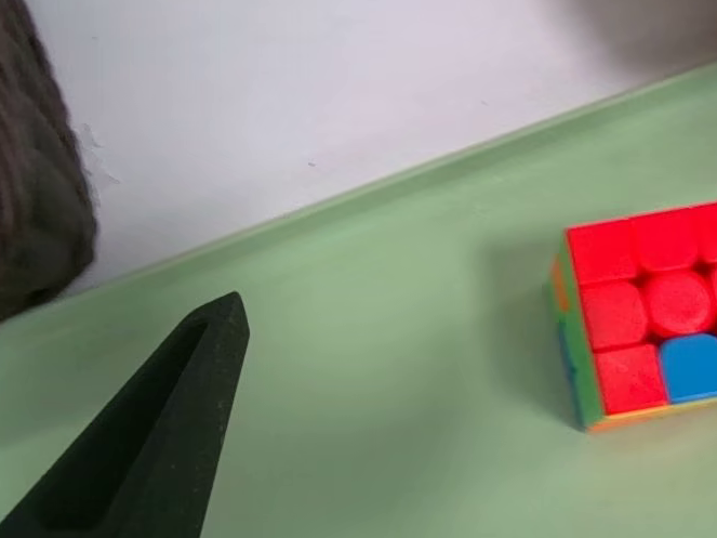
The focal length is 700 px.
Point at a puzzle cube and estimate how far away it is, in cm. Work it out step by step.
Location: (659, 273)
Edges: (646, 214), (685, 408)
Size in pixels = sqrt((685 - 646)^2 + (408 - 214)^2) = 198 px
Actual size ≈ 5.6 cm
Distance from the camera = focal length * actual size / size in pixels = 700 * 5.6 / 198 = 19.8 cm
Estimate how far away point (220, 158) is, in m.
0.278
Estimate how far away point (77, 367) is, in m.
0.259
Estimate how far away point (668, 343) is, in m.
0.192
